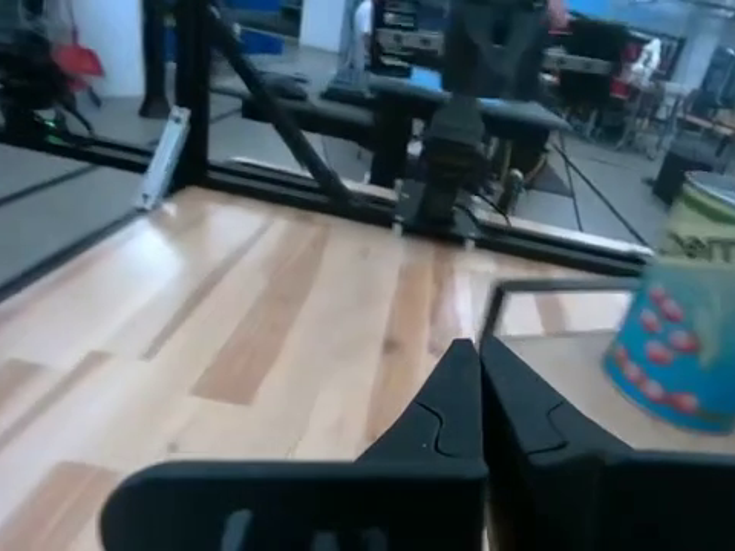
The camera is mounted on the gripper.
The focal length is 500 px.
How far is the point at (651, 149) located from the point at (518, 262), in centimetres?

Approximately 439.1 centimetres

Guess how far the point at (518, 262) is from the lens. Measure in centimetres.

Approximately 68.6 centimetres

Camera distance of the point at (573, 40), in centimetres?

Approximately 36.1 centimetres

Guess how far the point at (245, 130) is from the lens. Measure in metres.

Approximately 0.991 metres

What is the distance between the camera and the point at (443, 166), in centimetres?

Approximately 69.7 centimetres

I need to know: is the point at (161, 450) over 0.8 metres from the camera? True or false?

False

